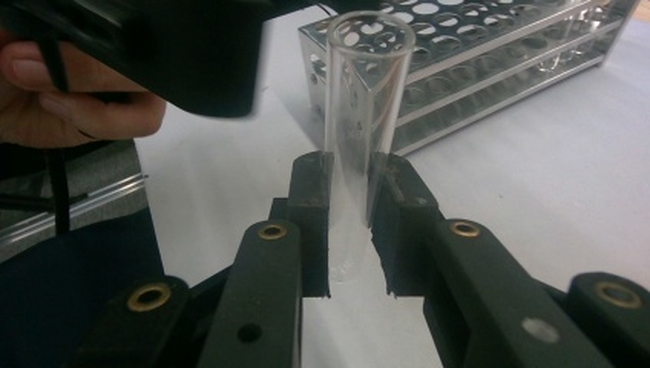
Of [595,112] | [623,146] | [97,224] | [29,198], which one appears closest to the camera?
[623,146]

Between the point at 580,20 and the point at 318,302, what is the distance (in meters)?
0.283

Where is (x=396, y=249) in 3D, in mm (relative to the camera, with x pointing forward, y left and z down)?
(79, -17, 16)

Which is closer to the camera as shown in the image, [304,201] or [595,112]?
[304,201]

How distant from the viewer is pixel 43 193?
3.846ft

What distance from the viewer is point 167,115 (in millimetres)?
321

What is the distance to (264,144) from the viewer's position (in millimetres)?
278

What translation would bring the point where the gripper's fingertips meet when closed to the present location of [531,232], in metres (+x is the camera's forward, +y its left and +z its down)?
(0.086, -0.115, 0.023)

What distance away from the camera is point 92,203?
116.2 centimetres

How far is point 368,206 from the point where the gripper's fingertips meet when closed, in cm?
2.3

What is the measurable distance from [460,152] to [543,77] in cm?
10.3

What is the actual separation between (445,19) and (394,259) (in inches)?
8.32

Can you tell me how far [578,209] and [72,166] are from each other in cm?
155.5

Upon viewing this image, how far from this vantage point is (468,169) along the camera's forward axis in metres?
0.236

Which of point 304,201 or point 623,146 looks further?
point 623,146

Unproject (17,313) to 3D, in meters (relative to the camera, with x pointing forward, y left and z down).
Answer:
(0.251, 0.232, 0.098)

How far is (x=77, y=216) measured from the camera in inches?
44.30

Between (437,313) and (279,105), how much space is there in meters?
0.267

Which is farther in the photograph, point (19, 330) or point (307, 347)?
point (19, 330)

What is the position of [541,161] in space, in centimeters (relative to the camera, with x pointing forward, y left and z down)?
(23.2, -15.3, -1.5)

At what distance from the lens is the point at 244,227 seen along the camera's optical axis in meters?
0.225

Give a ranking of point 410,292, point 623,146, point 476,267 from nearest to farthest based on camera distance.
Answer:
point 476,267
point 410,292
point 623,146

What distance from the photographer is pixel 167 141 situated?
29.5 centimetres

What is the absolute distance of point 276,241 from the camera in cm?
6.9

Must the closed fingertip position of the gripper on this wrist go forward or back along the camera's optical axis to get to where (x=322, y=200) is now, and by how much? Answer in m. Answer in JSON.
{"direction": "back", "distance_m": 0.034}

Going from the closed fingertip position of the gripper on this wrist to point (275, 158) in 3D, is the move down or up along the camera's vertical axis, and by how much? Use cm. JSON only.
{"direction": "up", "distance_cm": 2.6}

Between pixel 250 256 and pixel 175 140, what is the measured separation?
0.867 feet
